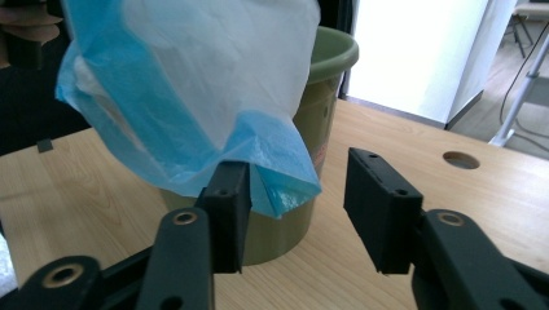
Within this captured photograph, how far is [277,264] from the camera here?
28.3 cm

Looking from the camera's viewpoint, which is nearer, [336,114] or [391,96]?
[336,114]

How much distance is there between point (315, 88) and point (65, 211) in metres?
0.35

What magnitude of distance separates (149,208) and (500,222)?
1.378 feet

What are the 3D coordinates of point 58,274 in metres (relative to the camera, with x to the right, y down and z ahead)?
(-0.042, 0.023, 0.055)

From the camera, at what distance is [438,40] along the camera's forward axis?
5.044ft

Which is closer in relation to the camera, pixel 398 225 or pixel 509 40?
pixel 398 225

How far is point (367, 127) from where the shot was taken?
1.716ft

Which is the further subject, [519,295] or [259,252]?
[259,252]

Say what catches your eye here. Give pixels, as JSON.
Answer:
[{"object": "bucket", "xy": [326, 58]}]

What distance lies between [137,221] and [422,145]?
0.44 m

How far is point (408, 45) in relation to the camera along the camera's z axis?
1644mm

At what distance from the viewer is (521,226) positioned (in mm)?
317

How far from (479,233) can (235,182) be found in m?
0.06

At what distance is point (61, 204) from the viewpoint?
36.4cm

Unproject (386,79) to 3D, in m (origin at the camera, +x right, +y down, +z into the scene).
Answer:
(0.734, -0.495, 1.814)

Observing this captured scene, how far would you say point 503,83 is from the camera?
2.39m

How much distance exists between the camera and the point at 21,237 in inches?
12.59
